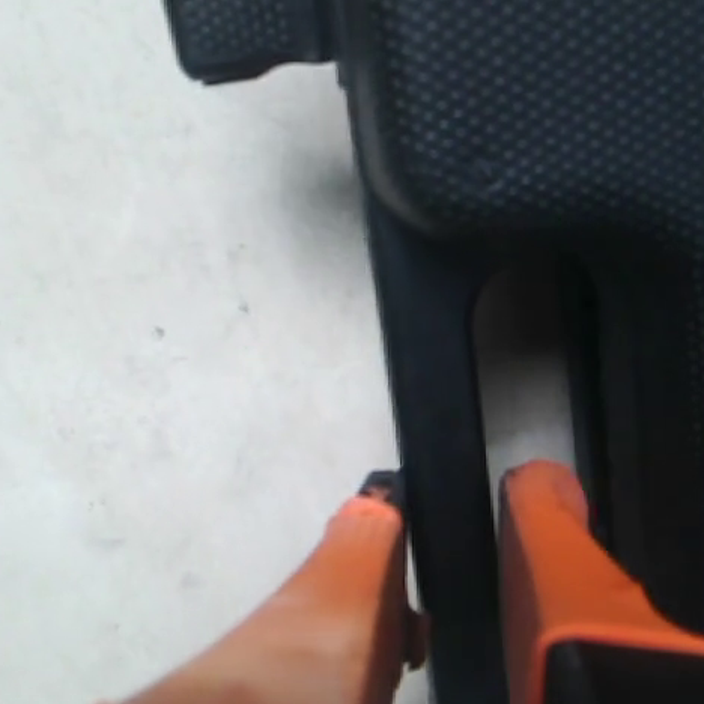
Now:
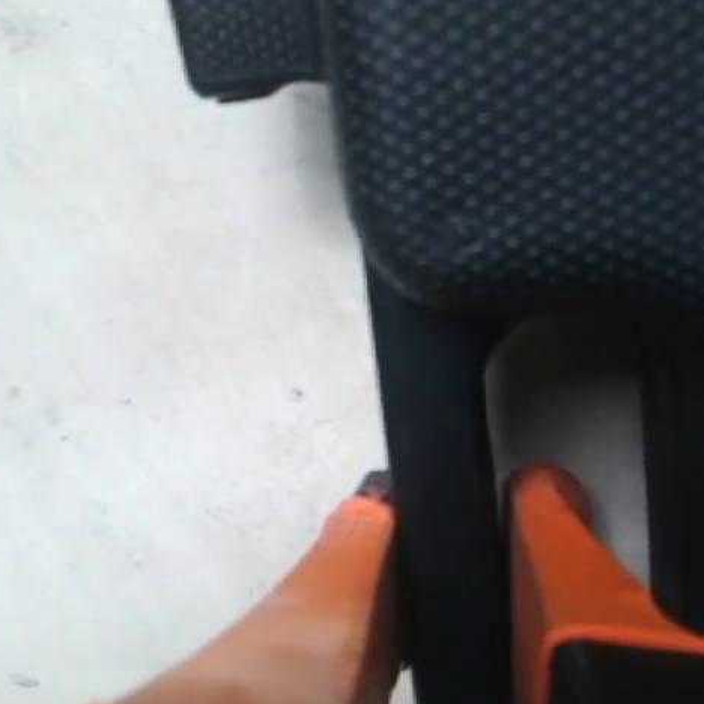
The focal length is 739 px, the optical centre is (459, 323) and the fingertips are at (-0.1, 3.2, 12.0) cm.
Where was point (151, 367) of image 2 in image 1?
[23, 294]
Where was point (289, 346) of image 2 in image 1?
[157, 289]
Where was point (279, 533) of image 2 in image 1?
[126, 455]
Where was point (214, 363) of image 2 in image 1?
[84, 297]
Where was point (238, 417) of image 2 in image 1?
[100, 348]
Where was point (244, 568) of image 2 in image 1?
[89, 485]
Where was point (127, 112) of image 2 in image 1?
[32, 62]
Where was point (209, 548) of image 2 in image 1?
[57, 465]
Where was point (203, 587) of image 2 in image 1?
[47, 501]
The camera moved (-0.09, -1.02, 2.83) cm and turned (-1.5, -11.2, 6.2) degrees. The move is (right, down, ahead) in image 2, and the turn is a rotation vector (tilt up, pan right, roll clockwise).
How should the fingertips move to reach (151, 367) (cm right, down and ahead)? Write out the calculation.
Same point in image 1: (23, 294)
Lens distortion: small
Corrected for the turn = (23, 294) rotated by (1.5, 11.2, -6.2) degrees = (198, 314)
Disparity in y = 314 - 367 = -53 px
Pixels from centre = 314 - 323 = -9 px
Depth = (focal length · move down - pixels from centre · move ahead) / disparity = (739 · (-1.02) - (-9) · 2.83) / (-53) = (-753.78 - (-25.47)) / (-53) = -728.31 / (-53) = 13.7 cm
Right of the camera = (x - centre x) · depth / focal length = (151 - 459) · 13.7 / 739 = -5.7 cm
Down from the camera = (y - centre y) · depth / focal length = (367 - 323) · 13.7 / 739 = 0.8 cm
From the fingertips = (right, down, depth) - fingertips = (-5.7, 0.8, 13.7) - (-0.1, 3.2, 12.0) = (-5.6, -2.4, 1.7) cm
Between the fingers? no
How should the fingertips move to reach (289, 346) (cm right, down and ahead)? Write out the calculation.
Same point in image 1: (157, 289)
Lens distortion: small
Corrected for the turn = (157, 289) rotated by (1.5, 11.2, -6.2) degrees = (312, 296)
Disparity in y = 296 - 346 = -50 px
Pixels from centre = 296 - 323 = -27 px
Depth = (focal length · move down - pixels from centre · move ahead) / disparity = (739 · (-1.02) - (-27) · 2.83) / (-50) = (-753.78 - (-76.41)) / (-50) = -677.37 / (-50) = 13.5 cm
Right of the camera = (x - centre x) · depth / focal length = (289 - 459) · 13.5 / 739 = -3.1 cm
Down from the camera = (y - centre y) · depth / focal length = (346 - 323) · 13.5 / 739 = 0.4 cm
From the fingertips = (right, down, depth) - fingertips = (-3.1, 0.4, 13.5) - (-0.1, 3.2, 12.0) = (-3.0, -2.8, 1.5) cm
Between the fingers? no
